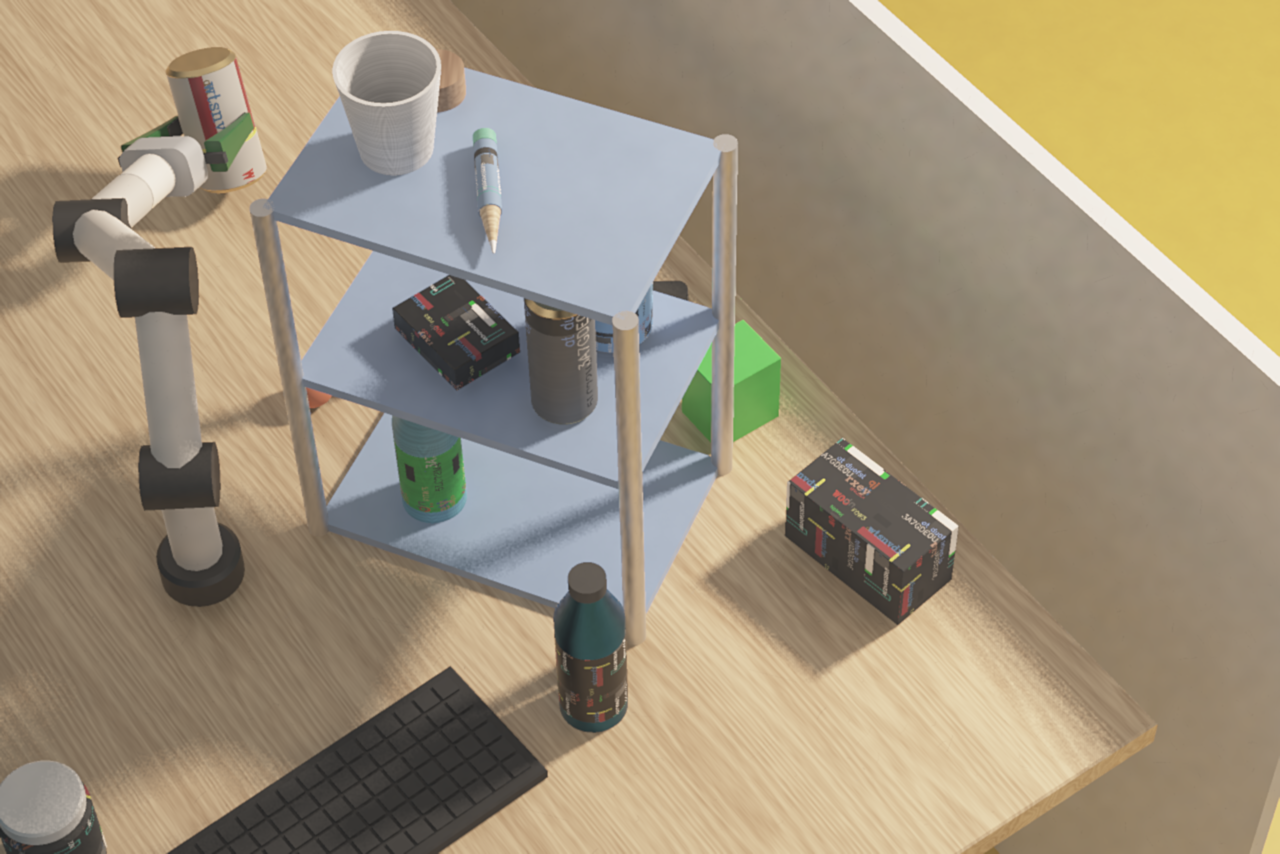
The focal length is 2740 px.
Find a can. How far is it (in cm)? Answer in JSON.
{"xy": [561, 363], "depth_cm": 208.8}
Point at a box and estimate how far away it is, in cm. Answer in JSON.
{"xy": [870, 531], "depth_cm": 223.9}
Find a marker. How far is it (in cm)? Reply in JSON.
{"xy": [487, 182], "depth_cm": 202.5}
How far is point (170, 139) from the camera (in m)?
2.45
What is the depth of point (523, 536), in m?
2.32
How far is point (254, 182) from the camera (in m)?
2.55
